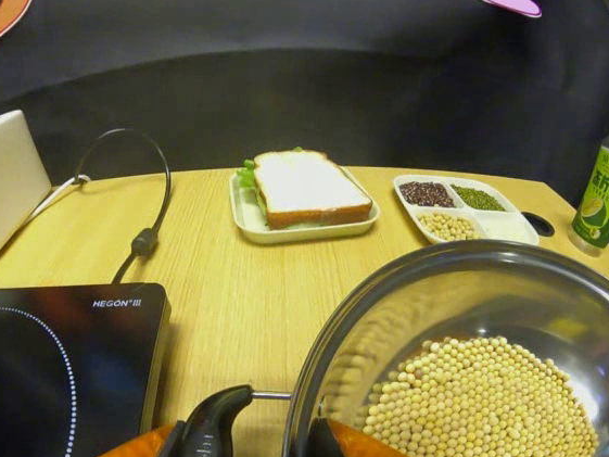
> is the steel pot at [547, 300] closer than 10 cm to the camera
no
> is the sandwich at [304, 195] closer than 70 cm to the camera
yes
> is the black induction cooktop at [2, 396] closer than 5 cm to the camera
no
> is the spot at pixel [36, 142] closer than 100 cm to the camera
yes
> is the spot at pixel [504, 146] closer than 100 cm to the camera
yes
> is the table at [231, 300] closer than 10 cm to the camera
no
